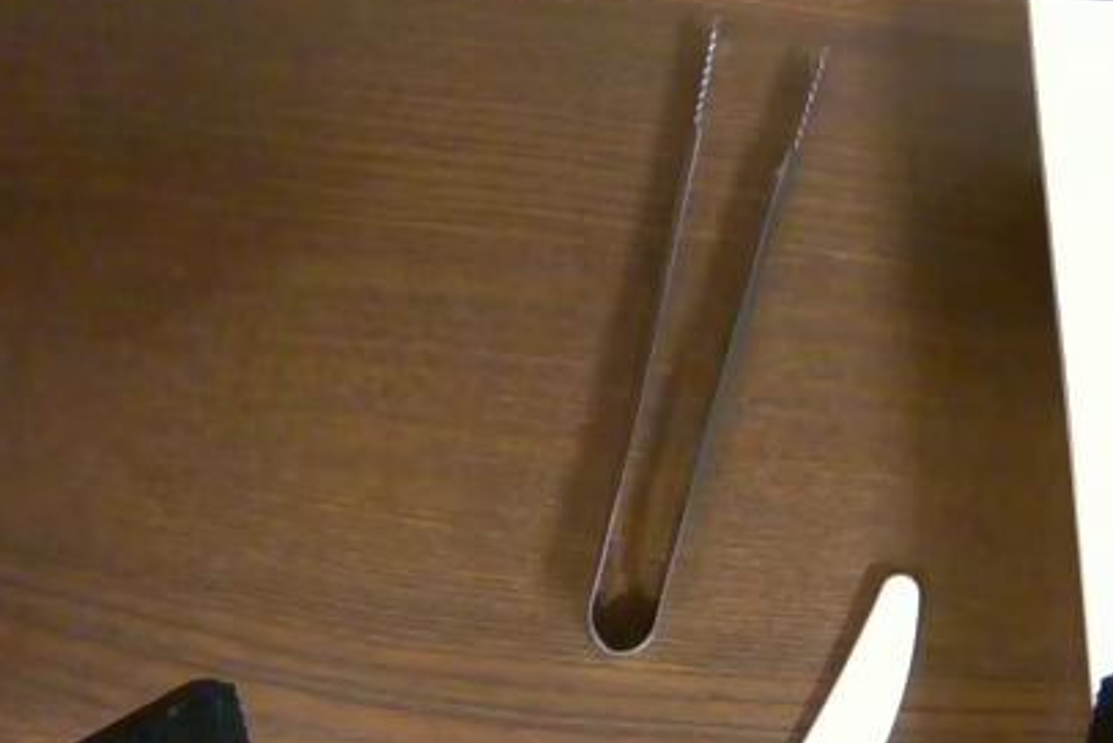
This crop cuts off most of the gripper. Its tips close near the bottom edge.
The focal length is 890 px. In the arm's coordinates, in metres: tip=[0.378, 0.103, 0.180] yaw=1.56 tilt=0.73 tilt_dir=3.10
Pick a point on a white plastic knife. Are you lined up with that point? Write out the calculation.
White plastic knife: pixel (837, 722)
Where the gripper would land if lowered straight down: (654, 683)
Gap right in the picture ≈ 0.057 m
Gap up in the picture ≈ -0.011 m
Picture right, in the arm's axes = (cos(yaw), sin(yaw)) = (cos(1.56), sin(1.56)) = (0.011, 1.000)
Picture up, in the arm's axes = (-sin(yaw), cos(yaw)) = (-1.000, 0.011)
Move = gap right × picture right + gap up × picture up = 0.057 × (0.011, 1.000) + (-0.011) × (-1.000, 0.011) = (0.012, 0.057) m
Goal = tip + move = (0.378, 0.103) + (0.012, 0.057) = (0.390, 0.160) m
Distance to move = √(0.012² + 0.057²) = 0.058 m
Lined up (within 0.02 m)? 0.058 ≥ 0.02, so no
